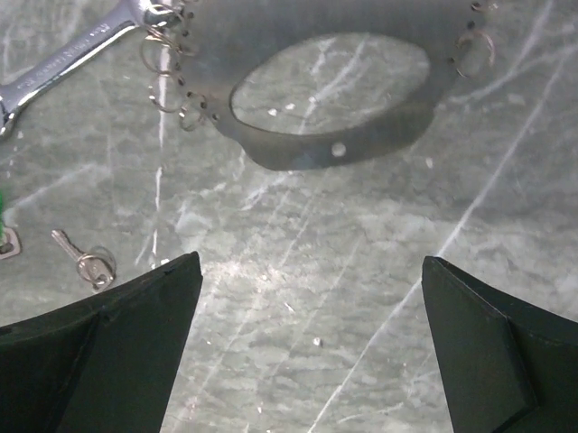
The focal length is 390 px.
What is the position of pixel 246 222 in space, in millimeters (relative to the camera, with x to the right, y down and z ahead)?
(-26, 4, 246)

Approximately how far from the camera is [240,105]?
0.759ft

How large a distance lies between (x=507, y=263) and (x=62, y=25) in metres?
0.300

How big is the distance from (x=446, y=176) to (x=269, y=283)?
0.411ft

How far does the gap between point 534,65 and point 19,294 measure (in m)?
0.366

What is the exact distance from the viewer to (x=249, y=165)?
0.238 meters

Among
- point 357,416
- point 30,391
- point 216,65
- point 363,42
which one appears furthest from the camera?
point 357,416

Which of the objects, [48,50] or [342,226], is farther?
[48,50]

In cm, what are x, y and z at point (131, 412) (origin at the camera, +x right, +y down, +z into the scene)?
(-3.9, 4.9, 10.1)

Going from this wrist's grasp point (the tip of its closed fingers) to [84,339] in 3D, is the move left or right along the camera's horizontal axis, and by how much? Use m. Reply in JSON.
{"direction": "left", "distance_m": 0.049}

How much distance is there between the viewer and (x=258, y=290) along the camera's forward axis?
25.3 centimetres

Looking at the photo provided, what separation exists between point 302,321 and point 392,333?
0.057 metres

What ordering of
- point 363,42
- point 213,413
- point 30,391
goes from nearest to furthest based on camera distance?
point 30,391 → point 363,42 → point 213,413

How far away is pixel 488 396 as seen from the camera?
0.281 feet

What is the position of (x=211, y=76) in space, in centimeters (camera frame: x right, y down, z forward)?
(-4.4, -8.2, 23.2)

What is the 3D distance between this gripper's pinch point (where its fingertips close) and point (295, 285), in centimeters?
10.0

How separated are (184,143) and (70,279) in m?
0.132

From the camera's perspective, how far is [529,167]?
198 mm

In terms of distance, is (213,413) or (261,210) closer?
(261,210)

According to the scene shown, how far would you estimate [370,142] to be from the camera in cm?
21.7

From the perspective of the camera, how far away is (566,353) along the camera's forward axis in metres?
0.056

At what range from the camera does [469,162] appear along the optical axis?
8.08 inches

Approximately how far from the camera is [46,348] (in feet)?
0.237

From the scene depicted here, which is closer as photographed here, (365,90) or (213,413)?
(365,90)

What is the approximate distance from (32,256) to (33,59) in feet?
0.434

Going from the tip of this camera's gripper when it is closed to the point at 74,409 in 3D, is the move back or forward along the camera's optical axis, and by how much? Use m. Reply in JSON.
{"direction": "back", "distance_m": 0.070}

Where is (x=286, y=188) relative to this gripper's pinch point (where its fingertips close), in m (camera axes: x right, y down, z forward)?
(-0.010, -0.034, 0.086)
